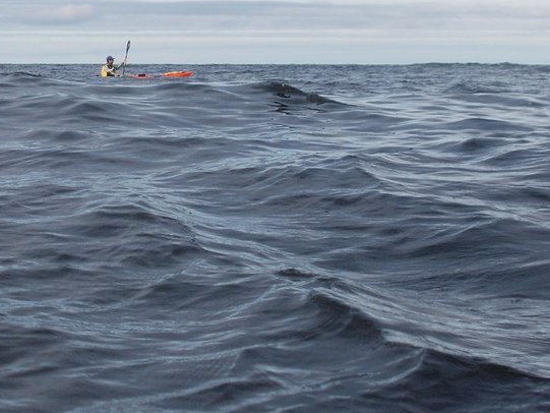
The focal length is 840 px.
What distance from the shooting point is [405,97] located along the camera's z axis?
26.7 meters

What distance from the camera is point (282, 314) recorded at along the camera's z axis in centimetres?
608

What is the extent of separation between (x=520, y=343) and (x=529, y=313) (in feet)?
2.53

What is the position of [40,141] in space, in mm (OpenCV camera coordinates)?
(-3857, -1060, 13620)

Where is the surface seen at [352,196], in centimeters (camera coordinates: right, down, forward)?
(95, -12, 1029)

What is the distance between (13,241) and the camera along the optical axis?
799 cm

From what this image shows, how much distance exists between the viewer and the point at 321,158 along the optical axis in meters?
12.9

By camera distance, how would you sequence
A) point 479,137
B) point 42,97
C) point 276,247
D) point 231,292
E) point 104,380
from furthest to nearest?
point 42,97, point 479,137, point 276,247, point 231,292, point 104,380

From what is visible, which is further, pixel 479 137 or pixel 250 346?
pixel 479 137

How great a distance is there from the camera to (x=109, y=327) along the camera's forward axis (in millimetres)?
5854

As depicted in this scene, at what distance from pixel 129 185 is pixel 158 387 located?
6.01m

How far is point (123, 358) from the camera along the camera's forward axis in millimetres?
5287

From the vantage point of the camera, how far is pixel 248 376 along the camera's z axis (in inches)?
197

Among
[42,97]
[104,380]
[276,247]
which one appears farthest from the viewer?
[42,97]

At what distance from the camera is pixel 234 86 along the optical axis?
898 inches

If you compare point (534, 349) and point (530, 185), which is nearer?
point (534, 349)

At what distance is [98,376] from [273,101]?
53.7 ft

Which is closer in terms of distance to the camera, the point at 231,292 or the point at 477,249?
the point at 231,292

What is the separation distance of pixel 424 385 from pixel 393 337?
0.68 metres

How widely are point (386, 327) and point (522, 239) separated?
10.6 feet

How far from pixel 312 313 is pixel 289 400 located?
1401mm

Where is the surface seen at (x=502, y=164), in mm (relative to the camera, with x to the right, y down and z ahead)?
(3509, -651, 12984)

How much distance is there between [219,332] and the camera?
19.0 feet
